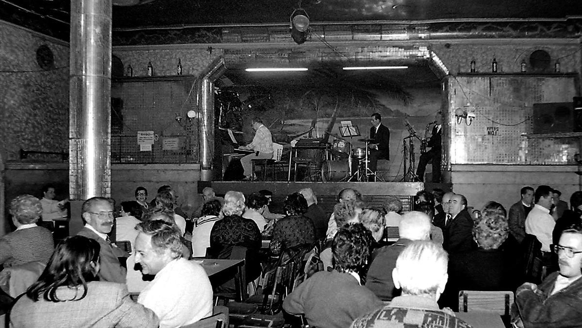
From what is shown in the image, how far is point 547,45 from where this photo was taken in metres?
10.9

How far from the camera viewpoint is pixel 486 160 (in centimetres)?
1081

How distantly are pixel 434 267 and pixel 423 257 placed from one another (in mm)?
55

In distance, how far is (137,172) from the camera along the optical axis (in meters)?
11.6

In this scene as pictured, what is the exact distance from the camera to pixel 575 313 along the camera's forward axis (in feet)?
8.15

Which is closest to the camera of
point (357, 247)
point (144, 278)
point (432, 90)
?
point (357, 247)

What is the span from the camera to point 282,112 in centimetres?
1603

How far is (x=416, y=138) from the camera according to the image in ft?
50.2

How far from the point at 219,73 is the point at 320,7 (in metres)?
2.98

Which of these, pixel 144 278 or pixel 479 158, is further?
pixel 479 158

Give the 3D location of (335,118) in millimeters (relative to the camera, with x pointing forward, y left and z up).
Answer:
(15758, -1371, 1378)

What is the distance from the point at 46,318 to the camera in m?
2.23

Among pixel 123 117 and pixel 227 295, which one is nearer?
pixel 227 295

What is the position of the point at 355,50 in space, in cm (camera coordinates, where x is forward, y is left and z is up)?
(1128, -141, 247)

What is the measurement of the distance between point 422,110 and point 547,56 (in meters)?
4.83

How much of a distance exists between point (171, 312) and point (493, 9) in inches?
379

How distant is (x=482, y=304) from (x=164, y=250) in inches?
73.6

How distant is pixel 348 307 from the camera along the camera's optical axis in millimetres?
2680

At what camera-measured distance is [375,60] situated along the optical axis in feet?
37.1

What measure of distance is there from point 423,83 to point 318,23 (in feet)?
17.4

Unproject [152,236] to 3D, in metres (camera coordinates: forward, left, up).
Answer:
(2.99, 0.81, -0.42)

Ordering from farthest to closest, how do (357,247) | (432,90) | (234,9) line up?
(432,90)
(234,9)
(357,247)

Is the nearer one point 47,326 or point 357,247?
point 47,326
